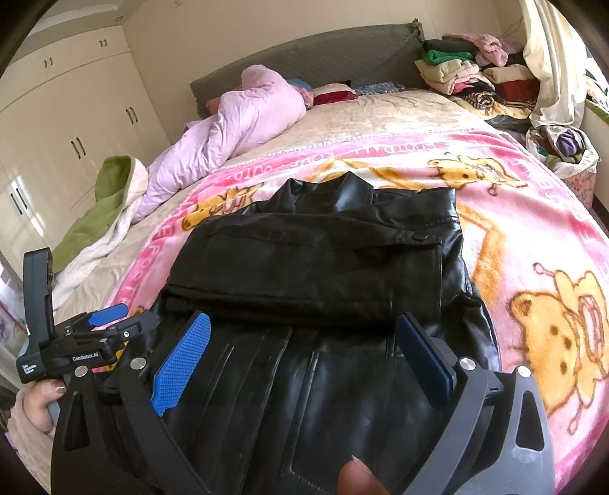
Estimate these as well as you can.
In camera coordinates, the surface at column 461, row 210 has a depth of 30.2 cm.
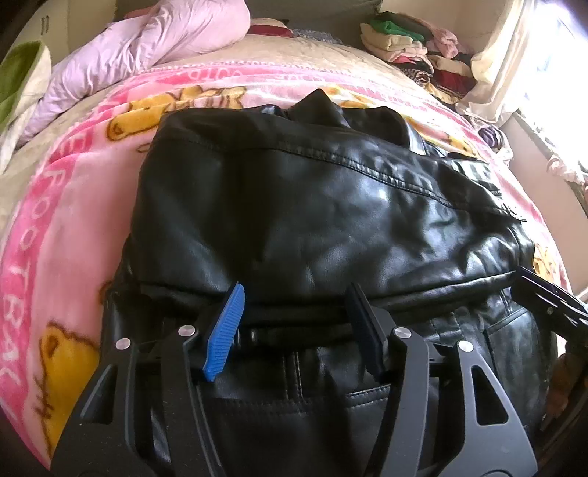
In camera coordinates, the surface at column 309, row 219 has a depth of 12.7 cm.
